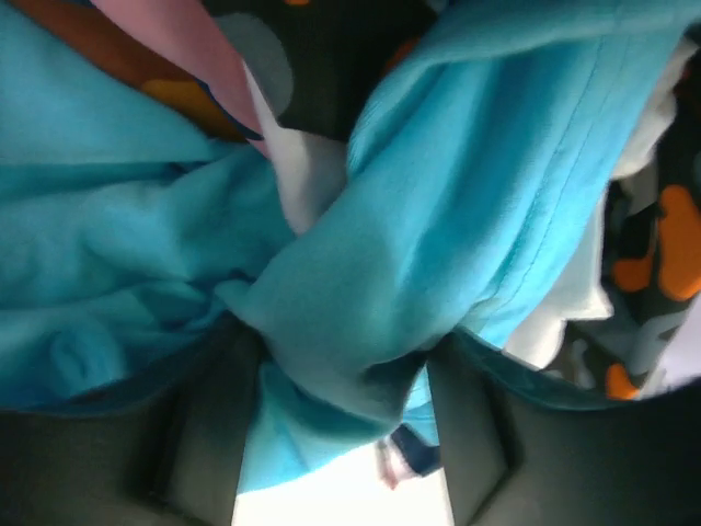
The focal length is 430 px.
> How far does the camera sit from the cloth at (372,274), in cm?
I'd estimate 10.0 cm.
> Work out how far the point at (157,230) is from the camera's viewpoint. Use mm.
It's about 110 mm away.
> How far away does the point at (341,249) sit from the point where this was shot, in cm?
Approximately 9.9 cm.
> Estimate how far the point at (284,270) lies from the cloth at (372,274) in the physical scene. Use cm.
That's roughly 2.1 cm.
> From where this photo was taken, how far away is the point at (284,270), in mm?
The depth is 101 mm.
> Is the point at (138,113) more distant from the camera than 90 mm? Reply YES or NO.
YES
